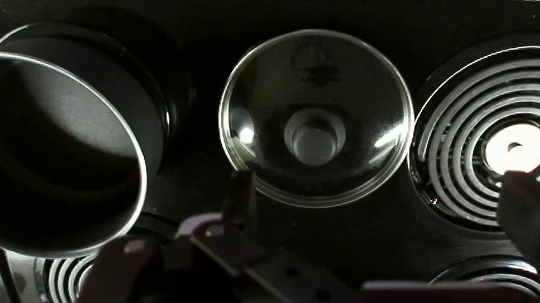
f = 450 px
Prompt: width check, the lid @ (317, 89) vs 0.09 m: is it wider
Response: Yes

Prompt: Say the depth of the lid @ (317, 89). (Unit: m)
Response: Around 0.441 m.

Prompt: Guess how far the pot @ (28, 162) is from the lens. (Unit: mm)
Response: Looks like 461 mm.

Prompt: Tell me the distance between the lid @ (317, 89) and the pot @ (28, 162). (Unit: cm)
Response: Estimated: 30.4 cm.

